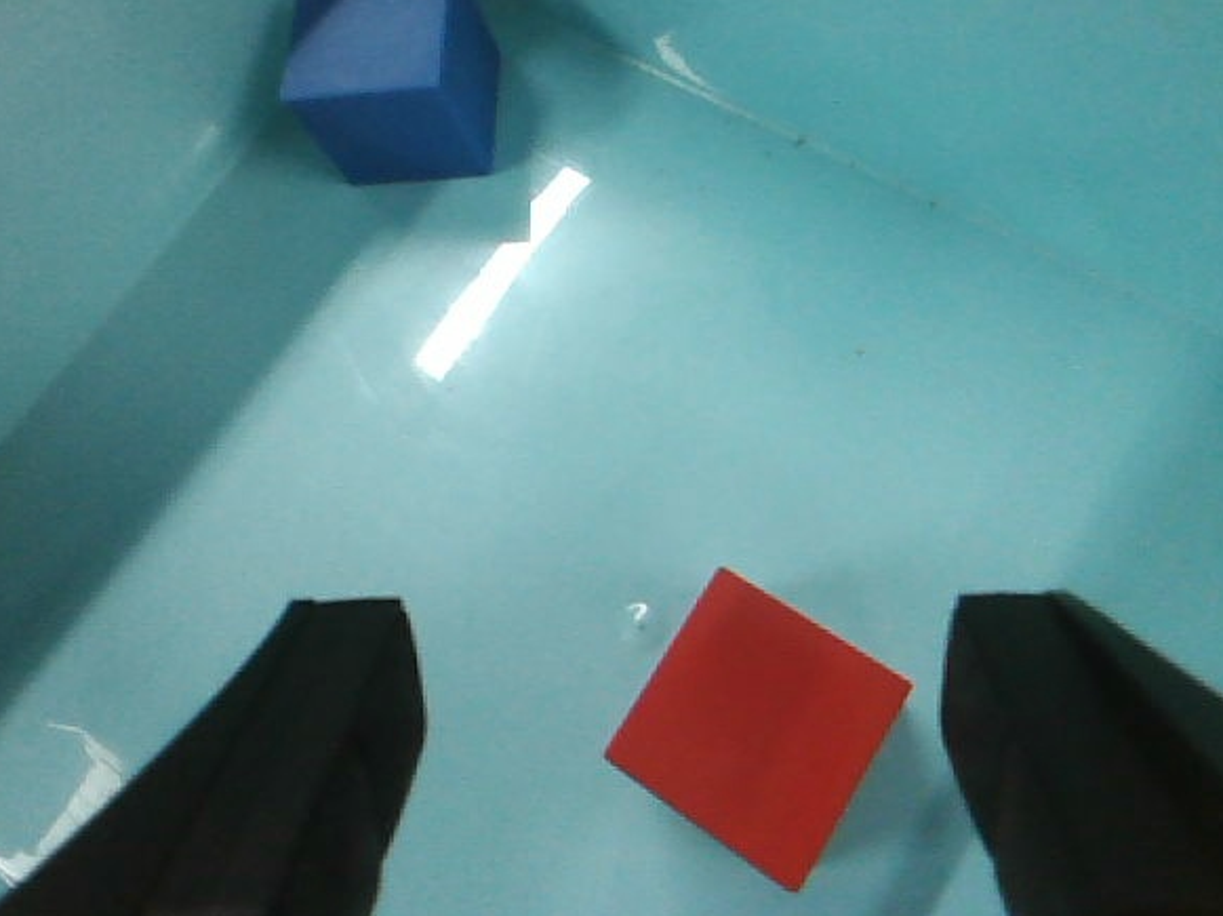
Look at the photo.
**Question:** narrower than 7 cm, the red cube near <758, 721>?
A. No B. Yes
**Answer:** B. Yes

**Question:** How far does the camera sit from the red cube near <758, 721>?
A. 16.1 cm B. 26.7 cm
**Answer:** A. 16.1 cm

